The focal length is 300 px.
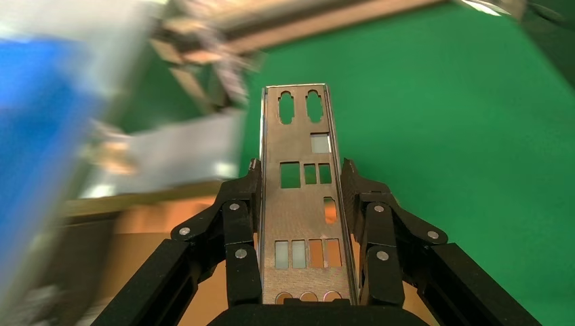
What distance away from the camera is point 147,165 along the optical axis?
81.5 cm

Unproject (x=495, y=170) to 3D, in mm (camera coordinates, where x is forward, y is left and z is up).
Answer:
(422, -299, -5)

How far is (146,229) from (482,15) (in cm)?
74.8

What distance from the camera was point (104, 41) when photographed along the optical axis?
367 millimetres

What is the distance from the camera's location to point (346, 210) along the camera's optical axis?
0.150 meters

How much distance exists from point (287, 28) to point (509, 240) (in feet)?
2.580

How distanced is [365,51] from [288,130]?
0.528 metres

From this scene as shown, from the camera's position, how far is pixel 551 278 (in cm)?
33.6

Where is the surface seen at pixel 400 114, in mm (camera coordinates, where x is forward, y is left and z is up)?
(521, -198, 92)

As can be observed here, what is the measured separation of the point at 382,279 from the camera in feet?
0.288

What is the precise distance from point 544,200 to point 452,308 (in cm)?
40.7

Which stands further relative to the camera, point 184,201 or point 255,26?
point 255,26

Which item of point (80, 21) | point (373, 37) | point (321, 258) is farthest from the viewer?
point (373, 37)

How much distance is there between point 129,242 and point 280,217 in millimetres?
384

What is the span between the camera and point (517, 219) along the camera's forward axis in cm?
37.9

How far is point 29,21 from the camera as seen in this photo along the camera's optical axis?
0.413 meters

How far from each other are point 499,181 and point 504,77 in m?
0.212

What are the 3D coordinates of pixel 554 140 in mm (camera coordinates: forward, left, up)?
(422, -385, 37)

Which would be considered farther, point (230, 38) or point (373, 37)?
point (230, 38)

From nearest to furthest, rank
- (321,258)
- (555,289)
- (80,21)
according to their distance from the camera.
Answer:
(321,258) → (555,289) → (80,21)

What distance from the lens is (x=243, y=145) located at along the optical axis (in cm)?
57.8

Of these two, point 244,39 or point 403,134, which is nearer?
point 403,134

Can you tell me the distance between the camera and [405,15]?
666mm
